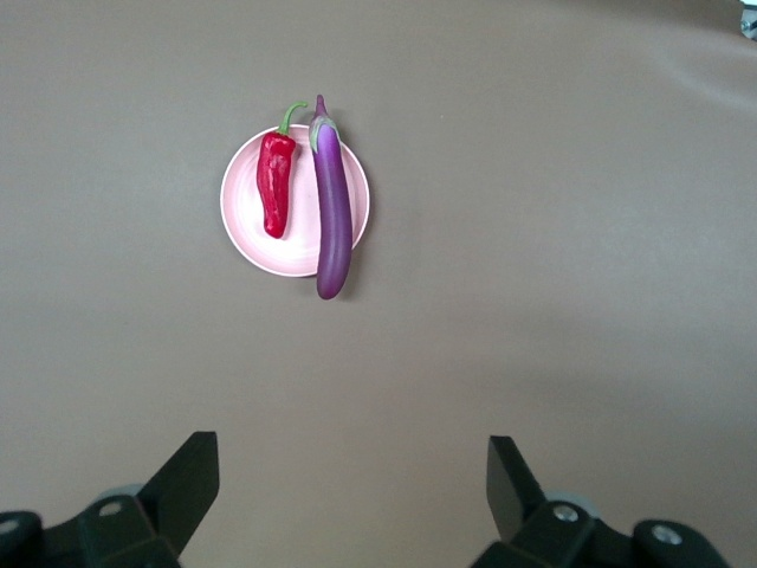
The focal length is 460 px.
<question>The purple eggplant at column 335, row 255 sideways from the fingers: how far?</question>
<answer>About 4.8 centimeters left.</answer>
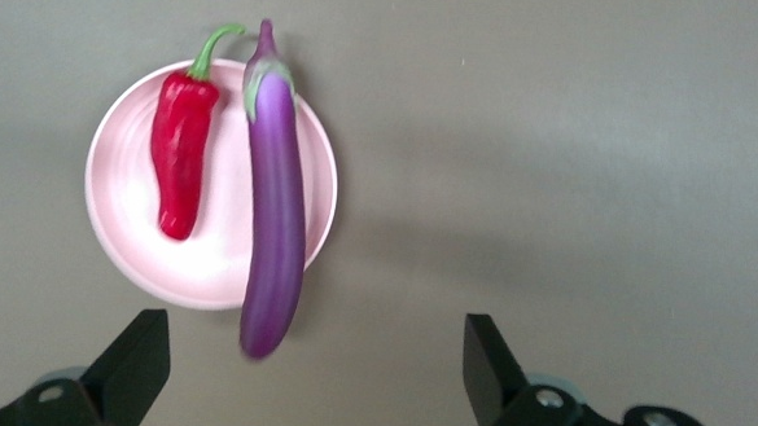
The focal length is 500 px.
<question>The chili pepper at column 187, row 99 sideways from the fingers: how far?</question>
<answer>About 10.9 centimeters left.</answer>
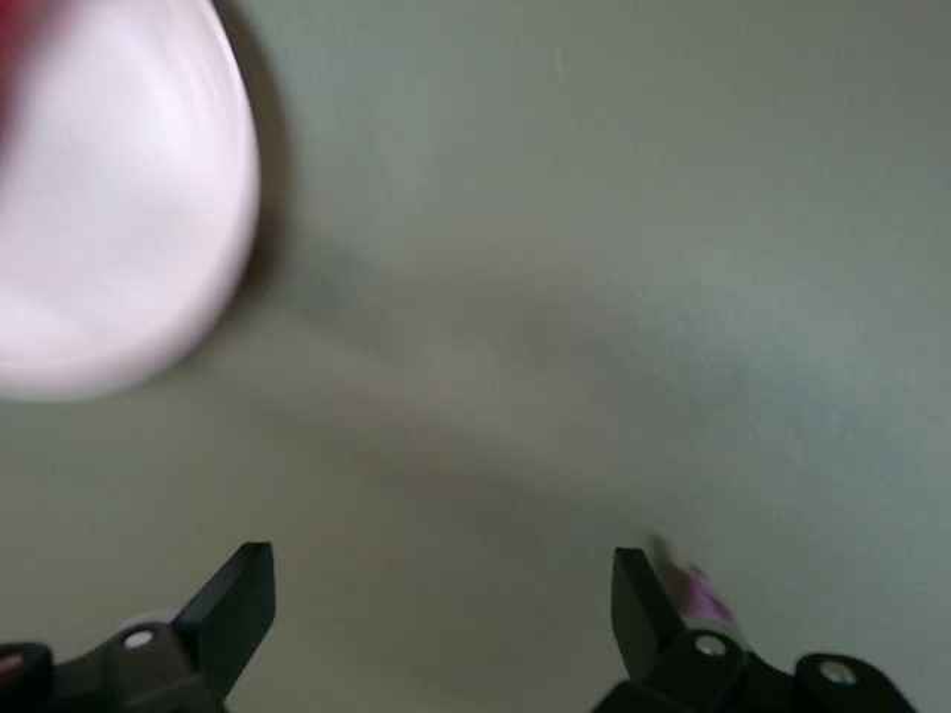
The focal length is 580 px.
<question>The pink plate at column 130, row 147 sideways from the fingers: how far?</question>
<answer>About 13.3 centimeters left.</answer>
